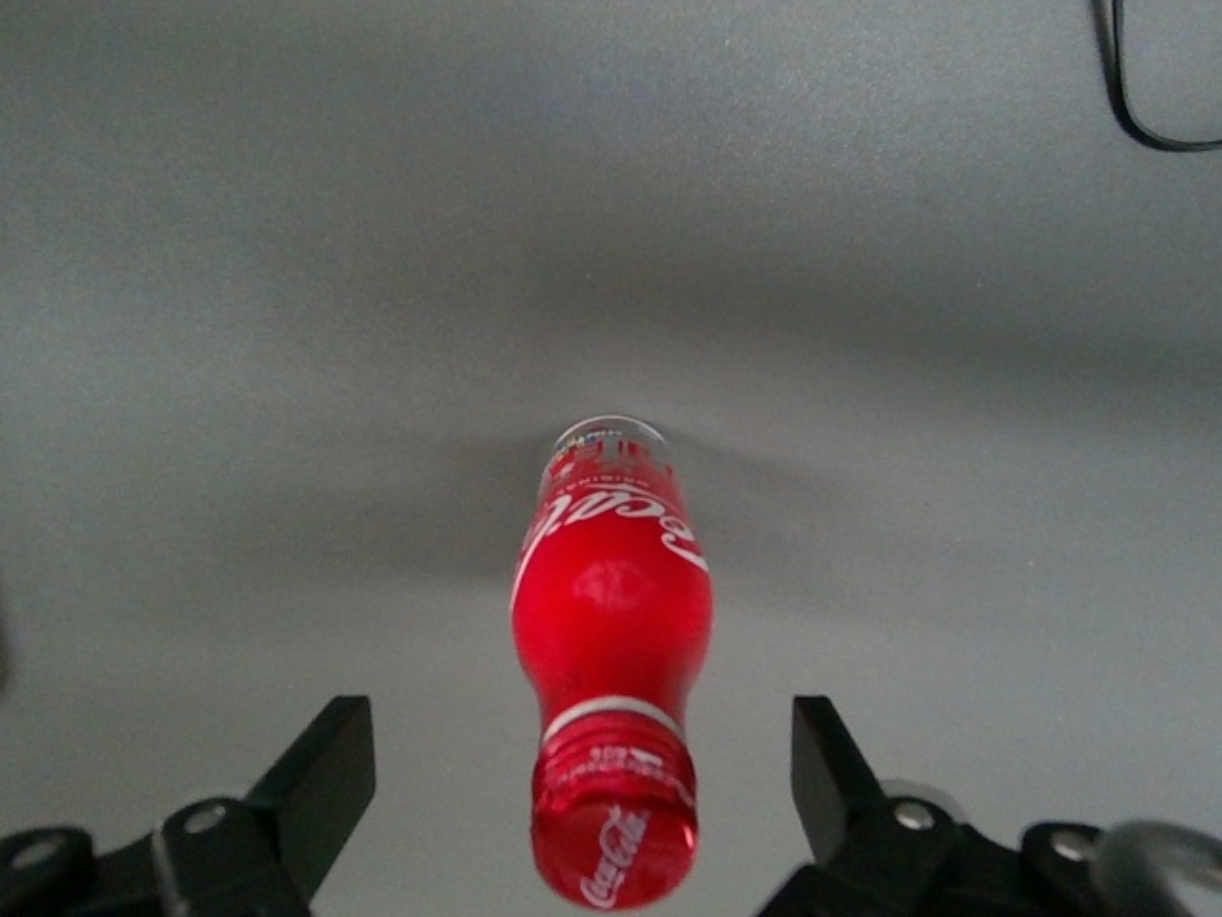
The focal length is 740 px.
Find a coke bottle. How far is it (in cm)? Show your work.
Position in the image: (613, 593)
Opposite edges: (522, 662), (701, 662)
Apparent span = 701 - 522 = 179 px
Real span ≈ 3.8 cm
Distance from the camera = focal length * real span / apparent span = 740 * 3.8 / 179 = 15.7 cm
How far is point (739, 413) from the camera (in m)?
0.28
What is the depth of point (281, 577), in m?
0.30
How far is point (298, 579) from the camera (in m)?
0.30
